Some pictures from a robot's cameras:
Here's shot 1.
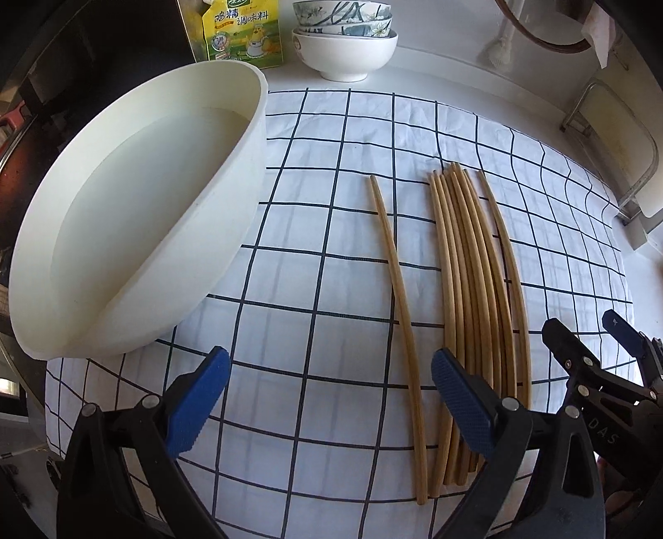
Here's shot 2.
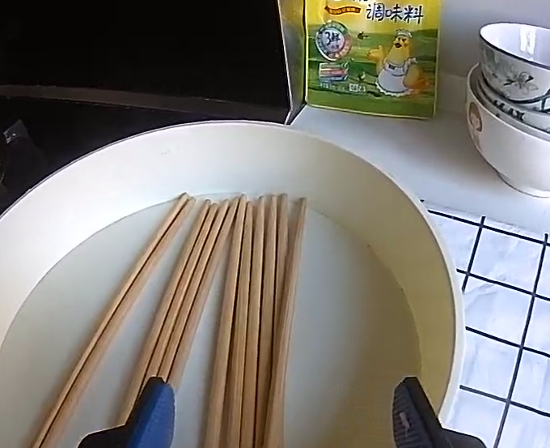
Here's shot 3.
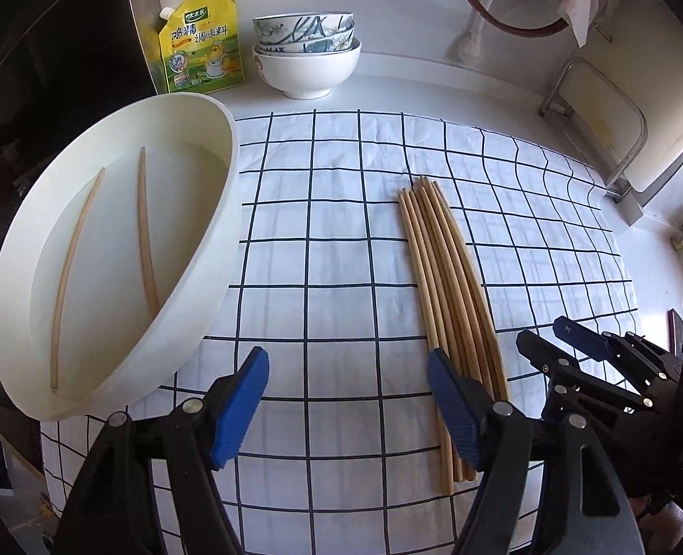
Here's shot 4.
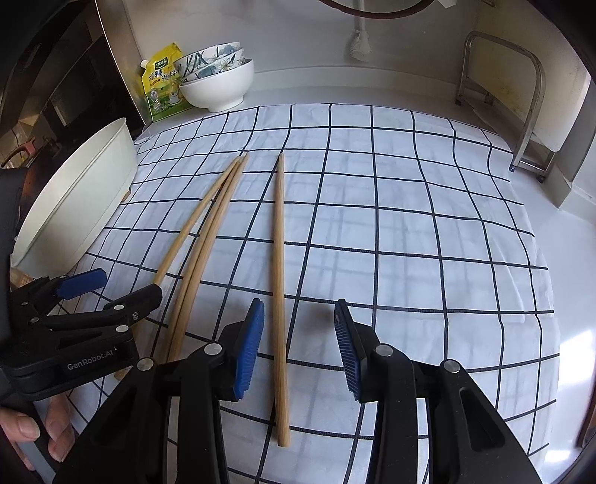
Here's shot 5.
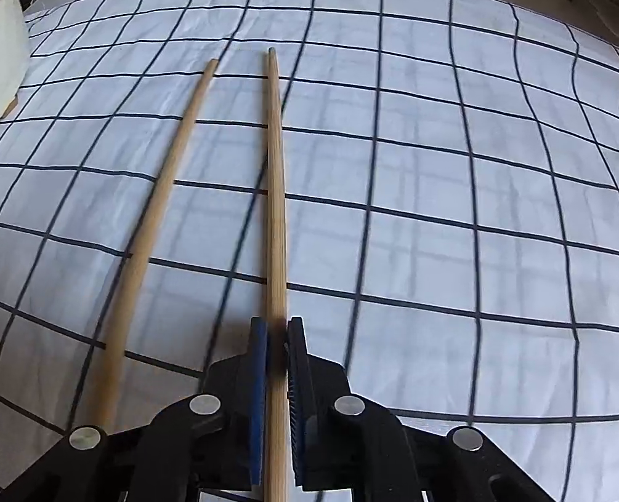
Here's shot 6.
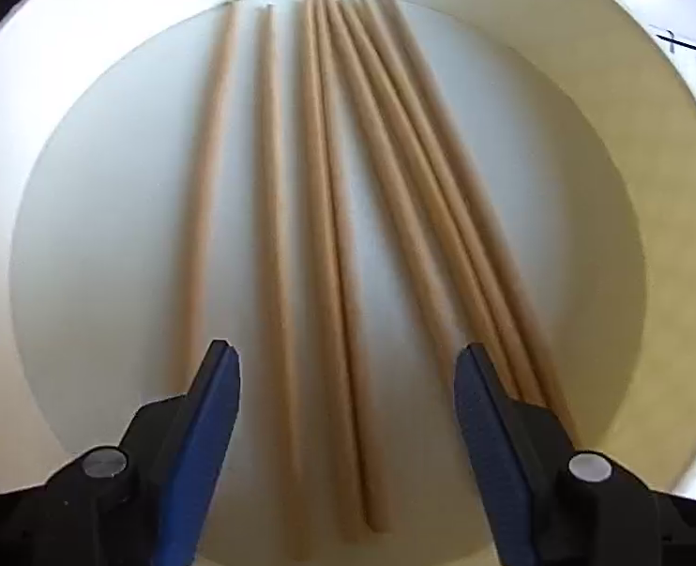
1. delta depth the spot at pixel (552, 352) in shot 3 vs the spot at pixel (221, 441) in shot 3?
6.2 cm
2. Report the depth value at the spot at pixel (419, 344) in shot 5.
12.7 cm
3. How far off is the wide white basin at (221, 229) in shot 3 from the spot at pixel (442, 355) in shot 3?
11.8 cm
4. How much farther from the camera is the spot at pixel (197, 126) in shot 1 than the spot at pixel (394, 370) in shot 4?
12.5 cm
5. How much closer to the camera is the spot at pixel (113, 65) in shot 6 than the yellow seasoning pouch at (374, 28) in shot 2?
18.4 cm
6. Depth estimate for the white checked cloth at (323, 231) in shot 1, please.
17.2 cm
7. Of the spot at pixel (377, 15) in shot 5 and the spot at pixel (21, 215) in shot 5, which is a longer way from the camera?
the spot at pixel (377, 15) in shot 5
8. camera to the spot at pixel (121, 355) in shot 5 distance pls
12.3 cm
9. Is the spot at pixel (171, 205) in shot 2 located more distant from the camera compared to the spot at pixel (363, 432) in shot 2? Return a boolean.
true
